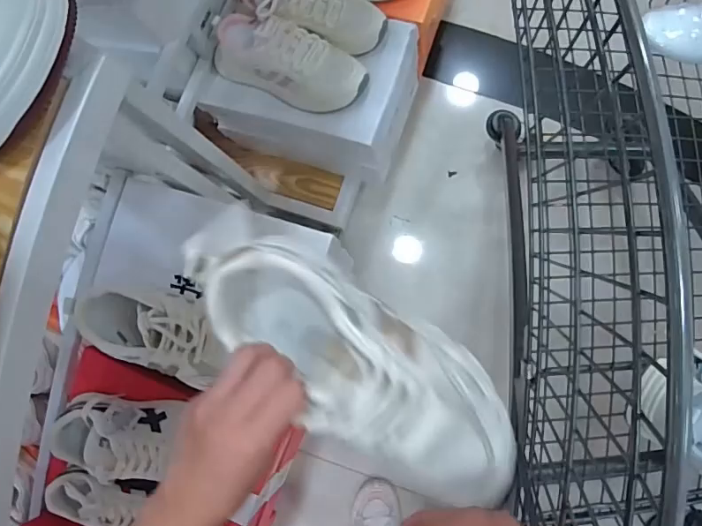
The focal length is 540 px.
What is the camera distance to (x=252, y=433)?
0.292m

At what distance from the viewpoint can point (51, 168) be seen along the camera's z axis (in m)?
0.229

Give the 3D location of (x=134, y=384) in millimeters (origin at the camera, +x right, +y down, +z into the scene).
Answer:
(-272, 147, 632)

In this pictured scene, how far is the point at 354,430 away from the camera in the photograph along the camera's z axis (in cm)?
32.2

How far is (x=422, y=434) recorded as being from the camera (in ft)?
1.092

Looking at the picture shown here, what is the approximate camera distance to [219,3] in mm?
782

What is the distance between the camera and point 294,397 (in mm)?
302

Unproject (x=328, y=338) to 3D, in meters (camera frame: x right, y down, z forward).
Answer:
(-0.015, 0.052, 0.368)

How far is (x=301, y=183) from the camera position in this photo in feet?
3.287

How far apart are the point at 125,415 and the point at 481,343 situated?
0.640 m

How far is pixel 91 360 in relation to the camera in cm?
61.9

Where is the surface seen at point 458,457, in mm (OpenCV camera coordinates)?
(72, 125, 333)

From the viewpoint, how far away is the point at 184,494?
29.6cm
